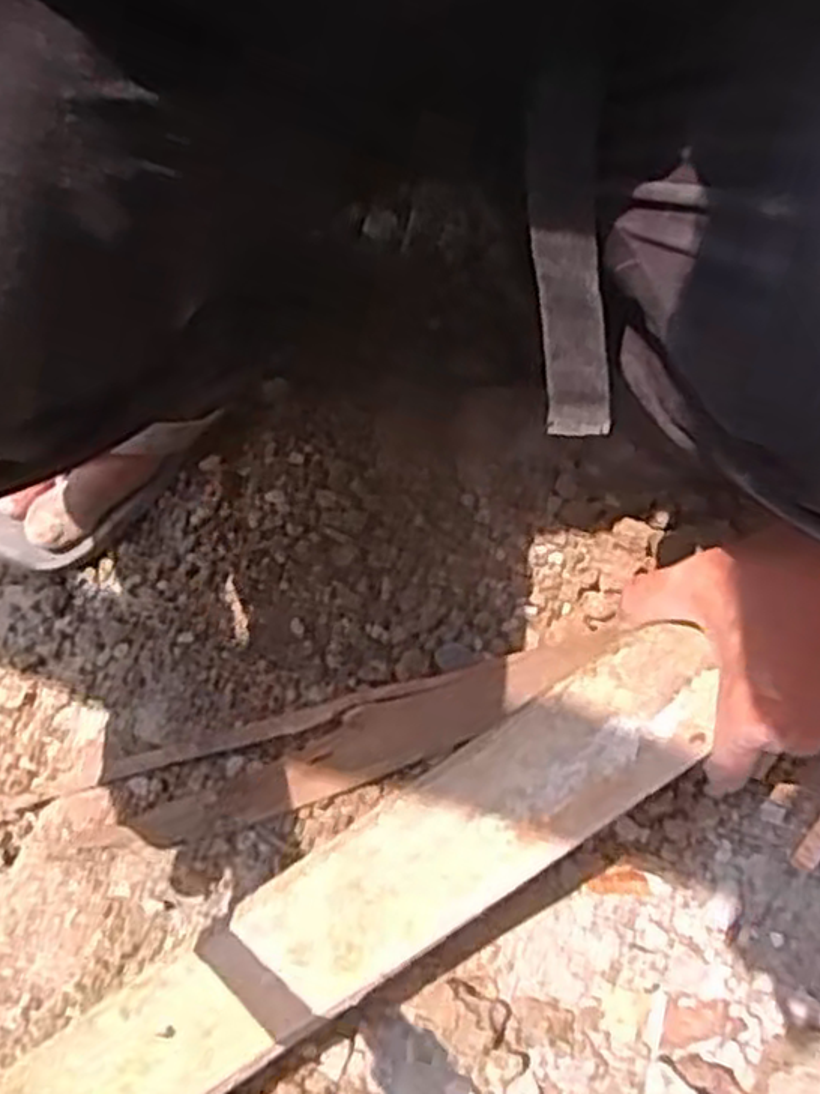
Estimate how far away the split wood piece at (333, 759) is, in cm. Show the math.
Edge pixels: (15, 809), (620, 635)
True size ≈ 32.9 cm
Apparent size = √((620 − 15)² + (809 − 635)²) = 630 px
Focal length ≈ 1030 px
Distance from the camera = focal length × true size / apparent size = 1030 × 32.9 / 630 = 53.8 cm
